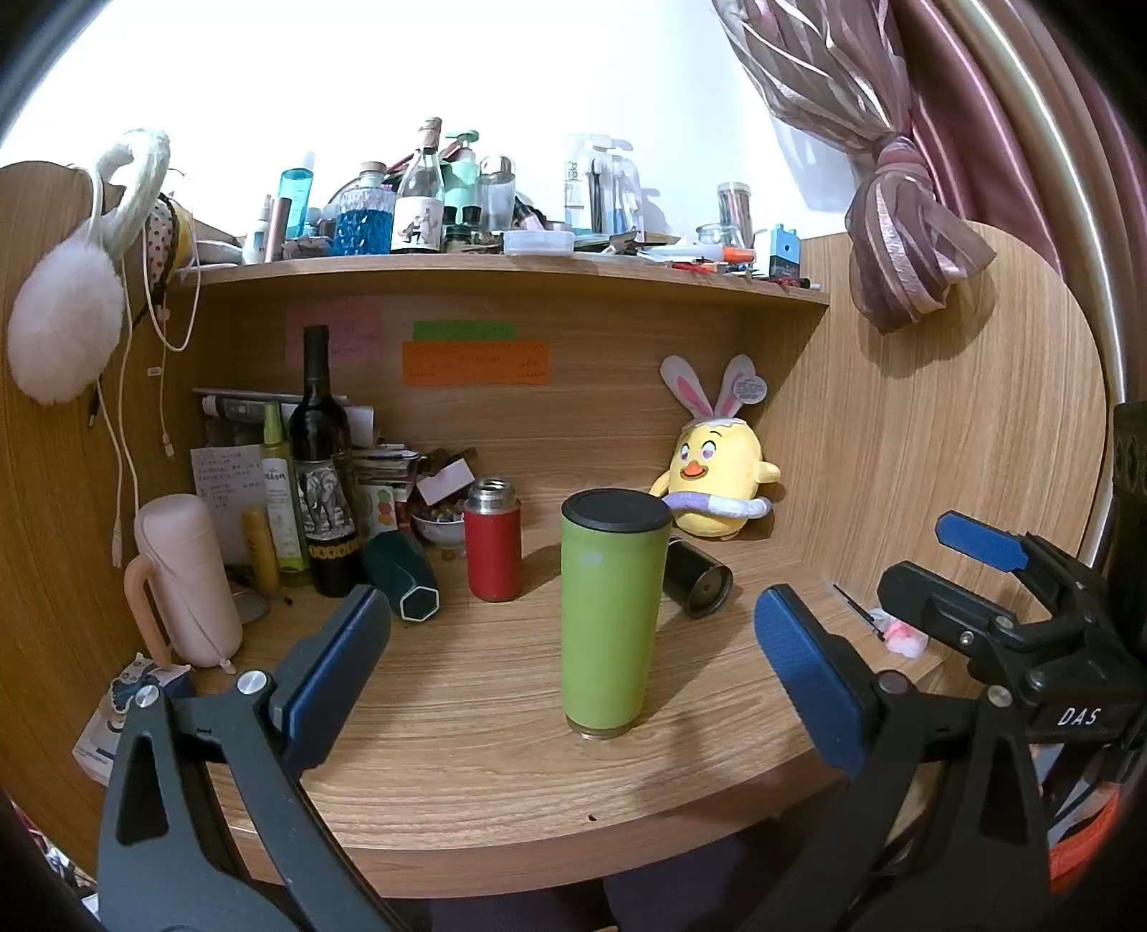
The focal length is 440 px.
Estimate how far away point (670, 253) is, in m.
0.463
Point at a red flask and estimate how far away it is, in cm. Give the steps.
Location: (493, 542)
Edge pixels: (465, 540), (521, 538)
Span in pixels = sqrt((521 - 465)**2 + (540 - 538)**2) = 56 px
Real span ~ 5.9 cm
Distance = focal length * real span / span in pixels = 440 * 5.9 / 56 = 46.4 cm
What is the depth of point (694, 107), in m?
0.578
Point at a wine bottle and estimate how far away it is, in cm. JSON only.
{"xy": [323, 474], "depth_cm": 40.0}
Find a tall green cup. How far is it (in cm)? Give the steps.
Location: (608, 617)
Edge pixels: (561, 612), (658, 612)
Span in pixels = 658 - 561 = 97 px
Real span ~ 6.0 cm
Distance = focal length * real span / span in pixels = 440 * 6.0 / 97 = 27.2 cm
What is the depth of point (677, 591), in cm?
44.6
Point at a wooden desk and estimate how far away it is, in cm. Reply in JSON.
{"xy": [467, 775], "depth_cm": 24.2}
